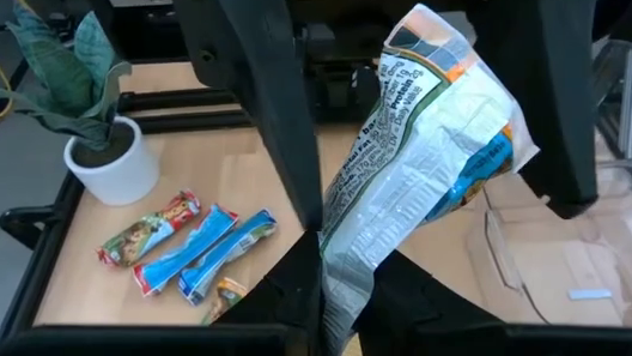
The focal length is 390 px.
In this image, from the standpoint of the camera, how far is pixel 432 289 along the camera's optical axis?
2.81 inches

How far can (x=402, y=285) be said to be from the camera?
0.073 metres

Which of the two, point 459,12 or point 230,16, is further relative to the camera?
point 459,12

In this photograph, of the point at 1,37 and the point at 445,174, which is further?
the point at 1,37

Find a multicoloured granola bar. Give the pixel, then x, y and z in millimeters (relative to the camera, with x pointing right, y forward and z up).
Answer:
[414,191], at (21, 86, -3)

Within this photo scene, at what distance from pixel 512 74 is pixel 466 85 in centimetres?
3.4

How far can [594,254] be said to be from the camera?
17.25 inches

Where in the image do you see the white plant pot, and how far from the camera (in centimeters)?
(108, 160), 46.8 centimeters

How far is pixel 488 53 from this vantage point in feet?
0.414

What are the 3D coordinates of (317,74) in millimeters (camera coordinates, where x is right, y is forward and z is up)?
(2, 539, 142)

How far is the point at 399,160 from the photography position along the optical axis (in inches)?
3.39

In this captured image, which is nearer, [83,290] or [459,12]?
[459,12]

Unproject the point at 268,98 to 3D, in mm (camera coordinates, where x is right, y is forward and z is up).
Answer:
(-12, 95, 19)

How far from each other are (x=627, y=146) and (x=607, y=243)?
0.154m

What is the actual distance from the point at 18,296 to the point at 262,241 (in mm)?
277

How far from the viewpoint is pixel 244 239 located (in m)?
0.440

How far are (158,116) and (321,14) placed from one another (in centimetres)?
51.4

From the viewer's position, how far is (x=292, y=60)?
0.322 ft

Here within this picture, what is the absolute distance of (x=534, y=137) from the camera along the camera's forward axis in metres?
0.102
